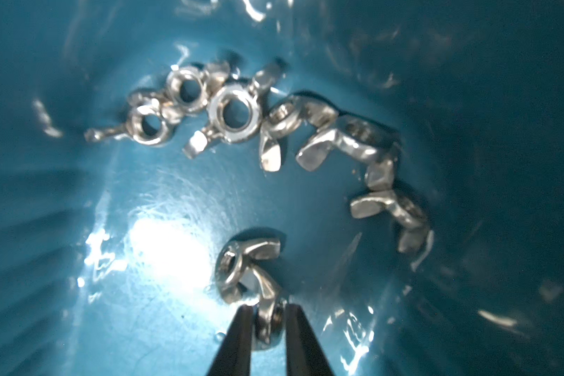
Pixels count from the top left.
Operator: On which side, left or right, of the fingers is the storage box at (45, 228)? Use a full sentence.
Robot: Aligning the TCP with the storage box at (45, 228) requires a shift to the left.
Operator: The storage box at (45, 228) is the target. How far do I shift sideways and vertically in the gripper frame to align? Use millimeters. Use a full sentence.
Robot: The alignment correction needed for the storage box at (45, 228) in gripper coordinates is 85 millimeters left and 34 millimeters up.
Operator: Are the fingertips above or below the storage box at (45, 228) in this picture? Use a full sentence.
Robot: The fingertips appear below the storage box at (45, 228) in the picture.
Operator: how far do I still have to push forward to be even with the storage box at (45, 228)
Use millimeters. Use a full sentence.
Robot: In the gripper's forward direction, the gap from the tips to the storage box at (45, 228) measures 10 millimeters.
